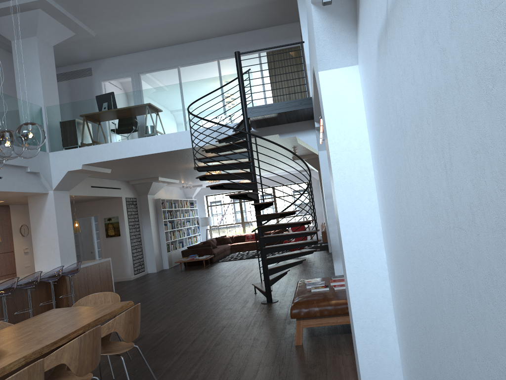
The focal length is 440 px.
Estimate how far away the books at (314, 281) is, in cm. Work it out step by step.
Endpoints: (304, 281), (320, 279)
Physical size ≈ 23.0 cm
Apparent size = √((320 - 304)² + (281 - 279)²) = 16 px
Depth = focal length × physical size / apparent size = 440 × 23.0 / 16 = 632.5 cm
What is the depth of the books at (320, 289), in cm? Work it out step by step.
Endpoints: (311, 289), (329, 288)
Physical size ≈ 23.2 cm
Apparent size = √((329 - 311)² + (289 - 288)²) = 18 px
Depth = focal length × physical size / apparent size = 440 × 23.2 / 18 = 567.1 cm
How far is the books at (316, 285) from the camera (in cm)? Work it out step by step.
Endpoints: (306, 285), (325, 284)
Physical size ≈ 25.8 cm
Apparent size = √((325 - 306)² + (285 - 284)²) = 19 px
Depth = focal length × physical size / apparent size = 440 × 25.8 / 19 = 597.5 cm
